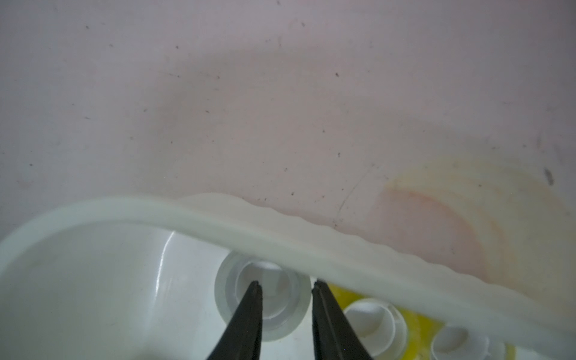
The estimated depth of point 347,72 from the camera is 4.2 inches.
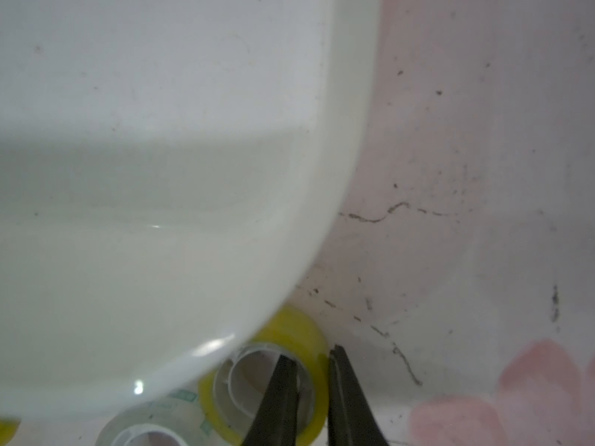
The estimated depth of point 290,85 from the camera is 3.4 inches.
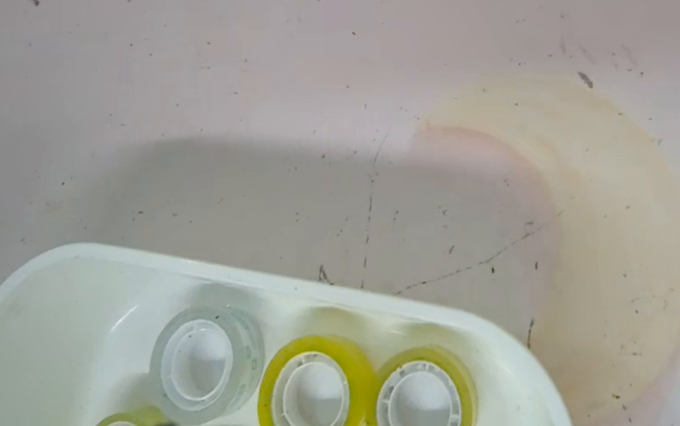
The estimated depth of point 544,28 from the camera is 10.7 inches.
